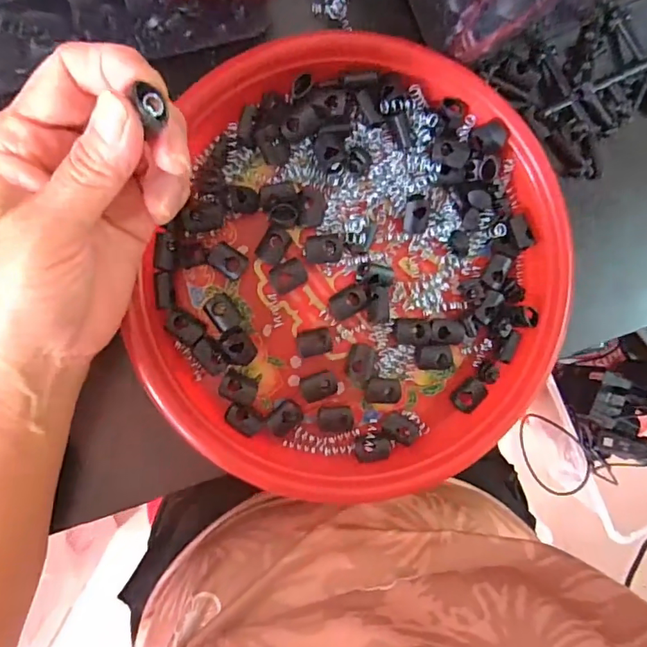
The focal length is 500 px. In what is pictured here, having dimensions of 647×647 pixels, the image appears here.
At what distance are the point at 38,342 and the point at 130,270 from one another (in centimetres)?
5.1

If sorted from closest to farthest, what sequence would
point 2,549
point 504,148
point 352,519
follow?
1. point 2,549
2. point 504,148
3. point 352,519

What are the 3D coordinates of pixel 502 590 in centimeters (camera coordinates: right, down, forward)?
(8.6, 12.8, 24.0)

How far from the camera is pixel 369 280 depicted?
27.5cm

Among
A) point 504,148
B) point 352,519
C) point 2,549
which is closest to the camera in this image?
point 2,549

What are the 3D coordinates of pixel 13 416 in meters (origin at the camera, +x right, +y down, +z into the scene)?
(-0.130, 0.039, 0.211)

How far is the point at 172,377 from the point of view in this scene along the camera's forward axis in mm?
258

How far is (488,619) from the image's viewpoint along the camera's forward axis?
0.759 ft

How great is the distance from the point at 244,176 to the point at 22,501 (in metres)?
0.192

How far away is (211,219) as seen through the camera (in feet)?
0.889

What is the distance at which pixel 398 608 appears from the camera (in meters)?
0.256

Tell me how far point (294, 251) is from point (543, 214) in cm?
14.1

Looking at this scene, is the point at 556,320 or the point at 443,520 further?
the point at 443,520

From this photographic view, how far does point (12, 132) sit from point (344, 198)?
0.512 feet

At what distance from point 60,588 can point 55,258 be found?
777mm

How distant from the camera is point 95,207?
0.172 metres

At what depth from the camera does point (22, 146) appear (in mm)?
181

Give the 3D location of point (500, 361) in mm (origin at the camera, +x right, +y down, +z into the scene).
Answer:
(104, 23, 295)

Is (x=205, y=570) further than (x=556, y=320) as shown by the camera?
Yes

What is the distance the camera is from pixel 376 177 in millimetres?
278

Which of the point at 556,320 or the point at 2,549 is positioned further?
the point at 556,320

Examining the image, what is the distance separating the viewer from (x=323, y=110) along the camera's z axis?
0.873 ft

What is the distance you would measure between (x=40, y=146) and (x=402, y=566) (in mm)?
280
